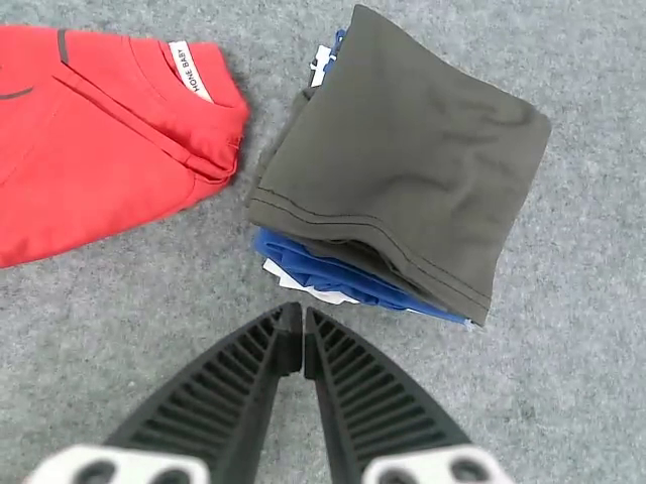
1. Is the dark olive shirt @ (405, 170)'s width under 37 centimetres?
yes
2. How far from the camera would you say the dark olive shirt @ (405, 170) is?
28.6 centimetres
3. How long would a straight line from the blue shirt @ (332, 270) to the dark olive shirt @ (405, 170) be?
7.9 centimetres
